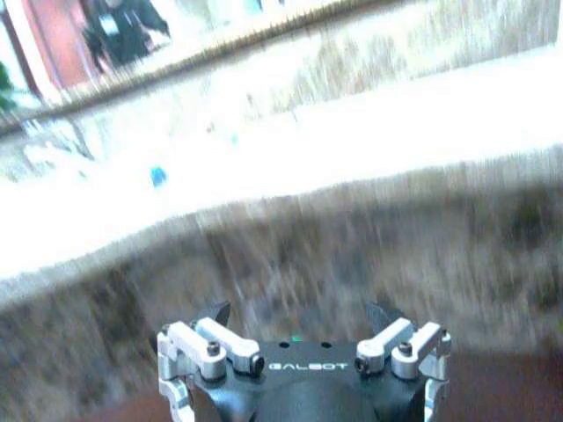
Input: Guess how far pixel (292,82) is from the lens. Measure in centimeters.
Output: 69.2 centimeters
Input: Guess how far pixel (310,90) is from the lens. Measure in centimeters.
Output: 69.6 centimeters
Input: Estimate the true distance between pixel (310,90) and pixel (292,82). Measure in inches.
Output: 1.8 inches
